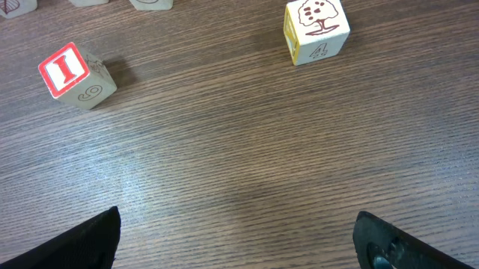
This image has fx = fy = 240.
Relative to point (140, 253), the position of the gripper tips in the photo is higher.
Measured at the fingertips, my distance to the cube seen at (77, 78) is 14.1 cm.
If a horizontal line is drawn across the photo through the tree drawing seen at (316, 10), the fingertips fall below it.
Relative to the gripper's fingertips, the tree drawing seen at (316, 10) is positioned 4.7 cm right, 7.8 cm up and 9.0 cm forward.
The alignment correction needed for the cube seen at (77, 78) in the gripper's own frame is 10.5 cm left and 3.9 cm up.
